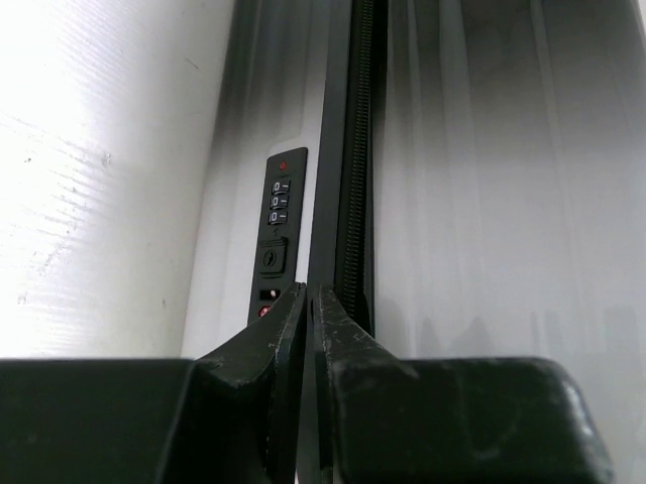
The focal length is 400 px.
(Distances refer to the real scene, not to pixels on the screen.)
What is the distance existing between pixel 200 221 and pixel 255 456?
0.191m

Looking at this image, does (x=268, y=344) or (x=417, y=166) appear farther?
(x=417, y=166)

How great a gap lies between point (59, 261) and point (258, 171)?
10.3 centimetres

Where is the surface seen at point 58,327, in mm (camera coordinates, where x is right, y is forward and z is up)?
(-121, 176, -36)

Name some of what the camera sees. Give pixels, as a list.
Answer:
- combination lock (276,202)

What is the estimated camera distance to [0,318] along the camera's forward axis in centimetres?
16.0

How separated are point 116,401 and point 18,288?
0.175 meters

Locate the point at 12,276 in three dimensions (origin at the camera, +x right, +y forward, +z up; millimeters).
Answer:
(-131, 164, -12)

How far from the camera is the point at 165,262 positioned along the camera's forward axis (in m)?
0.220

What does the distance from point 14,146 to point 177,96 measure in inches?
3.65

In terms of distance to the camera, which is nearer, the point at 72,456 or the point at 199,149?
the point at 72,456

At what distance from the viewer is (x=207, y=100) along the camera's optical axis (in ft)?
0.825

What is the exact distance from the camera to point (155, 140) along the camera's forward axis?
0.724 ft

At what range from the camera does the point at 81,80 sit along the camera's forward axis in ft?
0.626

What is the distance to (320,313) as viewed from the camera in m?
0.110

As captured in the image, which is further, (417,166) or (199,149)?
(199,149)

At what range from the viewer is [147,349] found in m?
0.209

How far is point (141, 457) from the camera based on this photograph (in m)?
0.031
